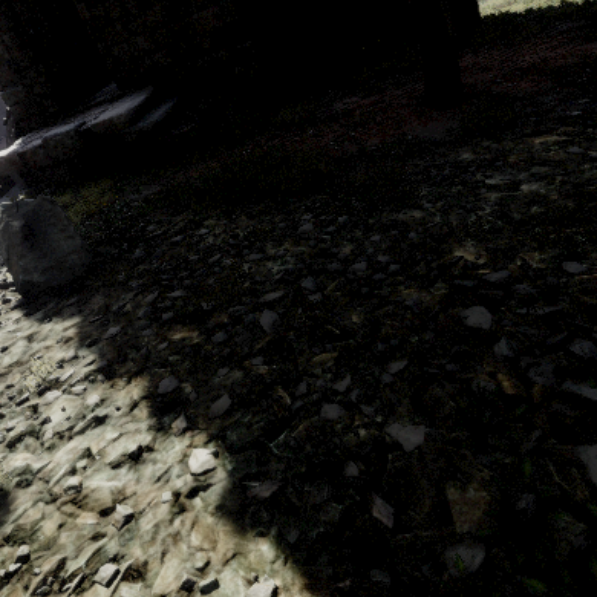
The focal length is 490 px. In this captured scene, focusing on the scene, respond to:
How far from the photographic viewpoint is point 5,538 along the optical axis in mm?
2526

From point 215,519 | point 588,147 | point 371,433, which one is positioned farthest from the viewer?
point 588,147

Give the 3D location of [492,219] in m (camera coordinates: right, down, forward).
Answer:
(1.51, -0.63, 3.81)

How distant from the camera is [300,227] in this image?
4.57m

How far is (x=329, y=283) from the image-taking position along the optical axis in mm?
3675

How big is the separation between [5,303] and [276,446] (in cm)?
392

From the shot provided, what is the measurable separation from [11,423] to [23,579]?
48.6 inches

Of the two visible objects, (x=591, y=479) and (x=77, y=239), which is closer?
(x=591, y=479)

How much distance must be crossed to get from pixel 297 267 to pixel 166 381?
4.54ft

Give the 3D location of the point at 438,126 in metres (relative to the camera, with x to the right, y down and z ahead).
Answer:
(1.76, -2.19, 6.00)

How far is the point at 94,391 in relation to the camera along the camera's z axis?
3347mm

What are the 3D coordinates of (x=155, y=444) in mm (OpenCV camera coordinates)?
(-793, 787, 2788)

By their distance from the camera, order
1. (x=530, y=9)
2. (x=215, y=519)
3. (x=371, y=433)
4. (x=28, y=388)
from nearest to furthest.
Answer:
1. (x=215, y=519)
2. (x=371, y=433)
3. (x=28, y=388)
4. (x=530, y=9)

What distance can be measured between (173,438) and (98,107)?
33.4ft

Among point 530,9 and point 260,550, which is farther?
point 530,9

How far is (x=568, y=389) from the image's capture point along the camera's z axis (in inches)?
90.0

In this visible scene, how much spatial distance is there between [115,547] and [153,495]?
0.27 metres

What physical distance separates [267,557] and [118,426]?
1.32 meters

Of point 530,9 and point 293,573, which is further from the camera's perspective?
point 530,9

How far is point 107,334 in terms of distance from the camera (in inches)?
153

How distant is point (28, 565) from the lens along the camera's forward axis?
7.76 ft

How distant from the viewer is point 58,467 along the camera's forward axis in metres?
2.83

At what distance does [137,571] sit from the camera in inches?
86.8
